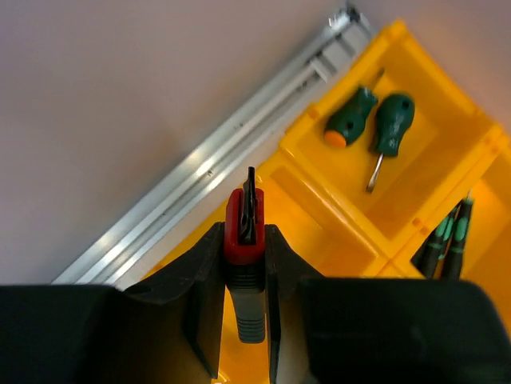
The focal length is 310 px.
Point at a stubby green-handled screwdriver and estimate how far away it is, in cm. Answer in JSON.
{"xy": [396, 111], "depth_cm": 27.8}
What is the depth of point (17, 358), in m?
0.029
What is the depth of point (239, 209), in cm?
13.1
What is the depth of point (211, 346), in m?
0.105
